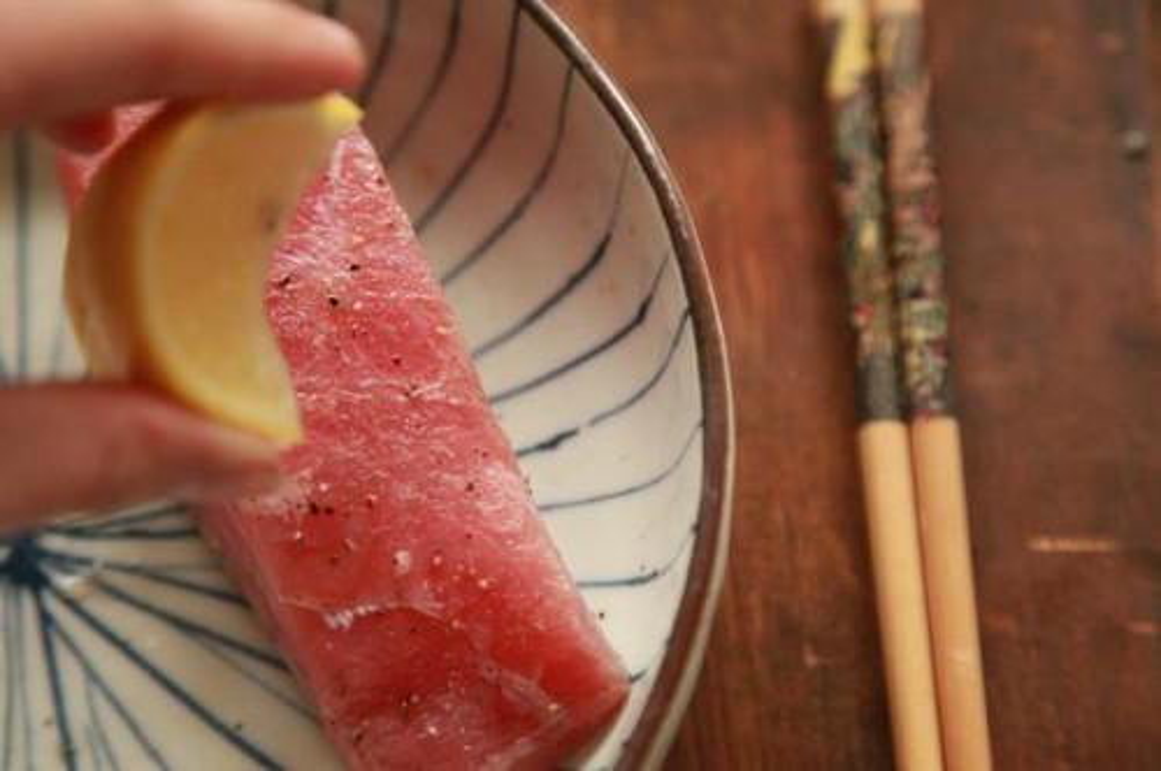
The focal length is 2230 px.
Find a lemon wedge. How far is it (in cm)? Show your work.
Position in the image: (200, 254)
Endpoints: (163, 388), (238, 105)
Size in pixels = √((238 − 163)² + (388 − 105)²) = 293 px
Physical size ≈ 4.6 cm
Depth = focal length × physical size ÷ size in pixels = 2230 × 4.6 ÷ 293 = 35.0 cm
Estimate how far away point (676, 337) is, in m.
0.439
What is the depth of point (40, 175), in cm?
48.6
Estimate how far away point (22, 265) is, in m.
0.482
